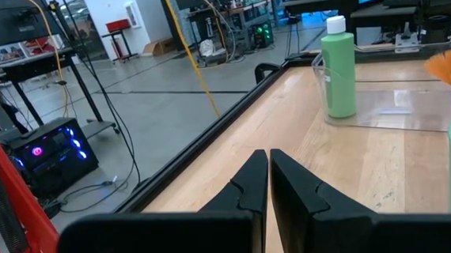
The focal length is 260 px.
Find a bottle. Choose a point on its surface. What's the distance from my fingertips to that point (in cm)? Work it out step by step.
Where the fingertips would meet: pixel (265, 158), depth ~ 11.0 cm
Bottle: pixel (337, 43), depth ~ 39.4 cm
Ahead = object depth - fingertip depth = 39.4 - 11.0 = 28.4 cm
Right of the fingertips ~ 13.7 cm
Down from the fingertips ~ -12.8 cm
Straight-line distance = sqrt(ahead**2 + right**2 + down**2) = sqrt(28.4**2 + 13.7**2 + (-12.8)**2) = 34.0 cm
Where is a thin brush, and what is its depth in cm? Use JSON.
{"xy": [449, 66], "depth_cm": 17.2}
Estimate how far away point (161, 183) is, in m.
0.387
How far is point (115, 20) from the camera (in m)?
6.080
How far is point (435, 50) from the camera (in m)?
0.605
